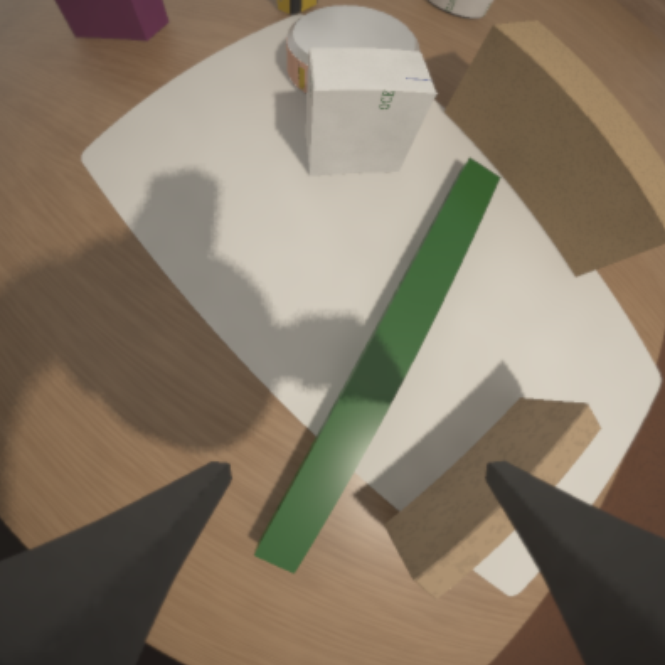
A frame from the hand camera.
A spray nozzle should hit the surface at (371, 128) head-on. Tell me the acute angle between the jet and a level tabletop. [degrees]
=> 0°
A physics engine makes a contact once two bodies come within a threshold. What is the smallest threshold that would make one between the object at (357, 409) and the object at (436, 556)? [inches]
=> 1.2 inches
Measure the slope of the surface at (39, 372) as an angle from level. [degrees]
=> 0°
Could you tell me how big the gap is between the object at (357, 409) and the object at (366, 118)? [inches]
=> 1.2 inches
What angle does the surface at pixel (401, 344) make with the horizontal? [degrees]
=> 0°
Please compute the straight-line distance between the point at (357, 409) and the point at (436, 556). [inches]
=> 2.9 inches
